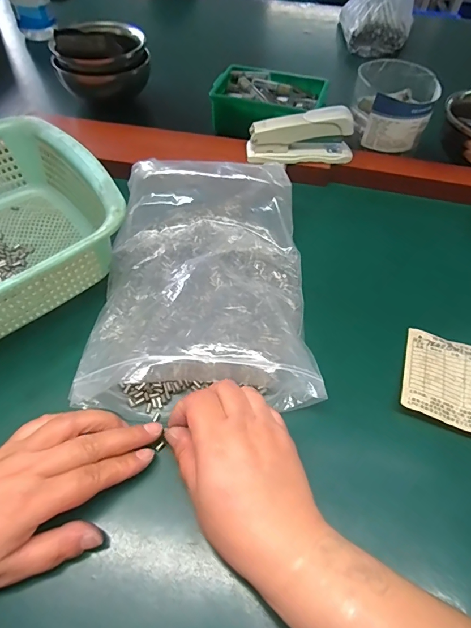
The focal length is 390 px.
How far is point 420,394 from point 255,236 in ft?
0.71

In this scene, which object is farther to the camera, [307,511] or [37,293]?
[37,293]

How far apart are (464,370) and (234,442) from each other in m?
0.22

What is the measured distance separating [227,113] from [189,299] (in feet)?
0.98

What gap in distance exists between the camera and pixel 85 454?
0.25 metres

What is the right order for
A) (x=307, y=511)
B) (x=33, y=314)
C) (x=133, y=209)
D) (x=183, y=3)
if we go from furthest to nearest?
(x=183, y=3)
(x=133, y=209)
(x=33, y=314)
(x=307, y=511)

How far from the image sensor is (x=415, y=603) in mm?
199

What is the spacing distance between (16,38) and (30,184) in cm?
70.8

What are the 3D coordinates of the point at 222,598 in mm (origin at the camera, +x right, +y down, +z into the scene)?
(-8, 172, 238)

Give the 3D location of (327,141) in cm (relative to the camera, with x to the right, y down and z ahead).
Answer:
(11.0, -20.6, 46.9)

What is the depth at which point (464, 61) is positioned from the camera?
75.5 cm

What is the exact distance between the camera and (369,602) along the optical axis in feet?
0.64

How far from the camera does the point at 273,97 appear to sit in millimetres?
543

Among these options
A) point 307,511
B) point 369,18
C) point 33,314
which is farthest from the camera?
point 369,18

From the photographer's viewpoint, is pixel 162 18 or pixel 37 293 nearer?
pixel 37 293

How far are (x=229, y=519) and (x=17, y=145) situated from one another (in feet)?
1.38

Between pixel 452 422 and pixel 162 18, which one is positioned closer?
pixel 452 422

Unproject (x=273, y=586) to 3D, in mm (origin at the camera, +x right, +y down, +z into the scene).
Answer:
(20, 146, 210)

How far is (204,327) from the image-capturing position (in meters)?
0.35

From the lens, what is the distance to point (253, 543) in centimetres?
21.6

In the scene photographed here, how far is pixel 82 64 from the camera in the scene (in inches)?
20.56

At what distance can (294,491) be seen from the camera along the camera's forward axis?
234 millimetres

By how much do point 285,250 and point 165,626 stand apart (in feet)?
1.04
